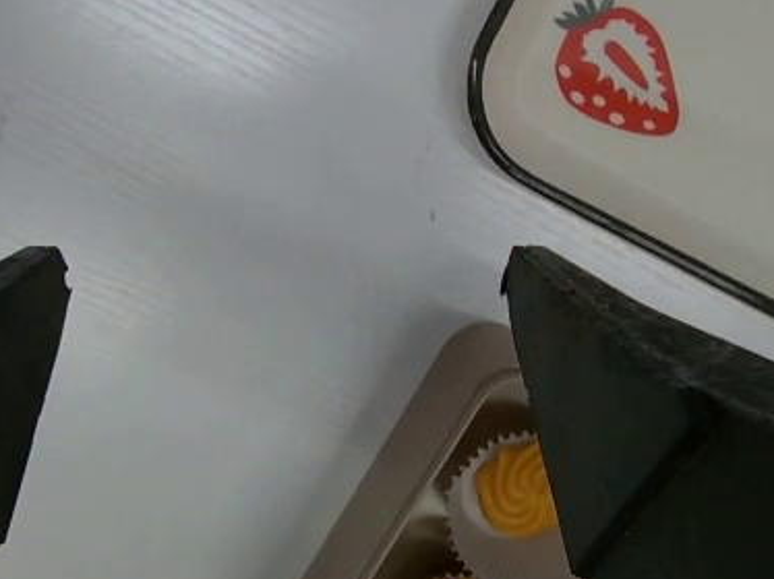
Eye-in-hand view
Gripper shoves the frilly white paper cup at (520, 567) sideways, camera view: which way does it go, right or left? right
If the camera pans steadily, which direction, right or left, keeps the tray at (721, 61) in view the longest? right
